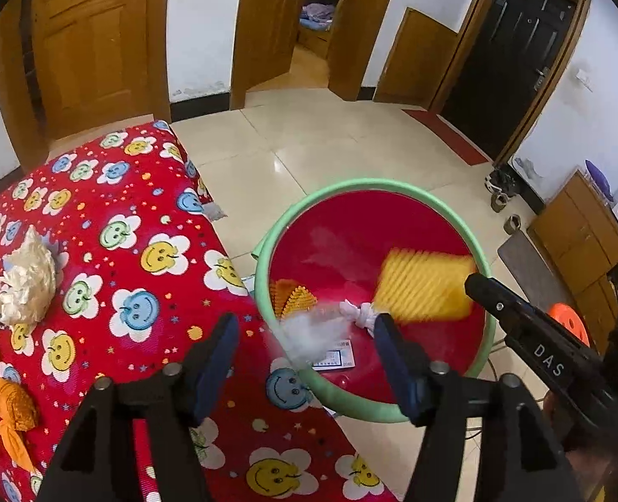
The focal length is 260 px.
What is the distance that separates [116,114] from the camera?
1076 mm

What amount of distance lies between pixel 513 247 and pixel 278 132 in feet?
4.773

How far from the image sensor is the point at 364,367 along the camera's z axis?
356 mm

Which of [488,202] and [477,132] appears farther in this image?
[477,132]

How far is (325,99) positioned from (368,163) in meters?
0.769

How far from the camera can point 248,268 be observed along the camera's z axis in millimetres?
800

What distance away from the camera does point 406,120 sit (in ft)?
5.739

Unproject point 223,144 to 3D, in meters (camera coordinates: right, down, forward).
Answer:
(-0.416, -0.517, 1.140)

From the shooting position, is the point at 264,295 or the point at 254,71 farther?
the point at 254,71

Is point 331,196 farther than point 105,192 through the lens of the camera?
Yes

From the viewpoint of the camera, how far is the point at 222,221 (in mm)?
883

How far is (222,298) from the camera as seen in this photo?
15.7 centimetres

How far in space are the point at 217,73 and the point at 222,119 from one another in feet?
0.892

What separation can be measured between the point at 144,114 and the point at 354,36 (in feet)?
4.944

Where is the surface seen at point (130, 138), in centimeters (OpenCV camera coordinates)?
(-21.0, -13.2, 23.4)

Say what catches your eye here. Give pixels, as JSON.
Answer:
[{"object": "blurred clear plastic bag", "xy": [313, 330]}]

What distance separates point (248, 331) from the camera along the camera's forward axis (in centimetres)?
14.8

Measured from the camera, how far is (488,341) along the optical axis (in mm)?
190
